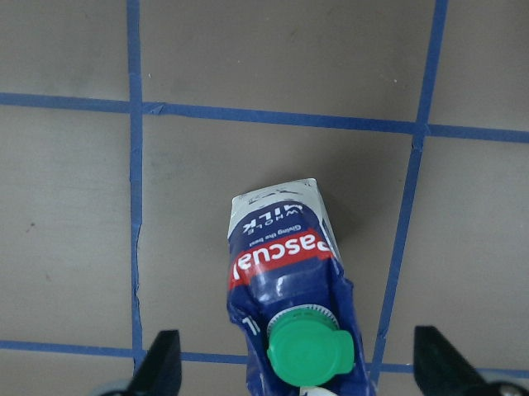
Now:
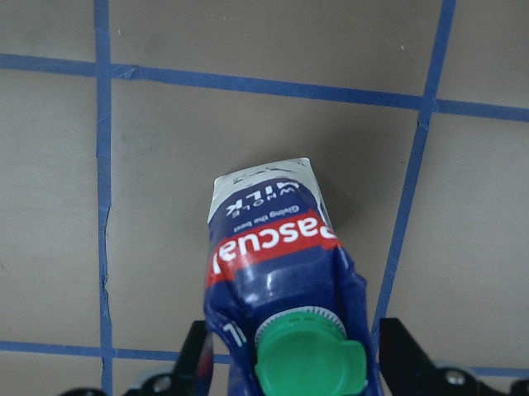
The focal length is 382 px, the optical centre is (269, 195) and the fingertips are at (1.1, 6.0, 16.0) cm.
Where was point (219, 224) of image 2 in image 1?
[237, 240]
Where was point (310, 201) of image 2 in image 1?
[311, 220]
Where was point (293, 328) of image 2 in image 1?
[296, 321]
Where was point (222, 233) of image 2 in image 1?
[240, 247]
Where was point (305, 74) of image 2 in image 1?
[310, 106]
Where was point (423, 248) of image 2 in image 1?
[423, 258]
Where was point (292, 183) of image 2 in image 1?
[296, 205]
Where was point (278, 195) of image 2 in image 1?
[285, 216]
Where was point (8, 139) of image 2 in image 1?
[55, 167]
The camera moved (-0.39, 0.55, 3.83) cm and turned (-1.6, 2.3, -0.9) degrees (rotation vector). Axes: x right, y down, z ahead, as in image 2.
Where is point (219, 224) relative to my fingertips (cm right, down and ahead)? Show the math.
Match in image 1: (237, 240)
Lens distortion: small
With the camera's turn undone = (237, 240) rotated by (1.6, -2.3, 0.9) degrees = (221, 229)
Shift in y = 229 − 224 = 5 px, too small to triangulate
Depth ≈ 16.6 cm
Right of the camera = (x − centre x) × depth ÷ focal length = (219 − 269) × 16.6 ÷ 382 = -2.2 cm
Down from the camera = (y − centre y) × depth ÷ focal length = (224 − 195) × 16.6 ÷ 382 = 1.3 cm
Offset = (right, down, depth) − fingertips = (-2.2, 1.3, 16.6) − (1.1, 6.0, 16.0) = (-3.3, -4.7, 0.6) cm
Between the fingers? no
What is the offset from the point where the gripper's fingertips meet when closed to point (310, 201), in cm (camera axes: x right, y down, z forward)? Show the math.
Match in image 1: (311, 220)
Lens distortion: small
With the camera's turn undone = (311, 220) rotated by (1.6, -2.3, 0.9) degrees = (295, 210)
Shift in x = 295 − 310 = -15 px
Pixels from centre = 295 − 269 = 26 px
Depth = (focal length × move right − pixels from centre × move ahead) ÷ shift = (382 × (-0.39) − 26 × 3.83) ÷ (-15) = (-148.98 − 99.58) ÷ (-15) = -248.56 ÷ (-15) = 16.6 cm
Right of the camera = (x − centre x) × depth ÷ focal length = (310 − 269) × 16.6 ÷ 382 = 1.8 cm
Down from the camera = (y − centre y) × depth ÷ focal length = (201 − 195) × 16.6 ÷ 382 = 0.3 cm
Offset = (right, down, depth) − fingertips = (1.8, 0.3, 16.6) − (1.1, 6.0, 16.0) = (0.7, -5.7, 0.6) cm
Between the fingers? no
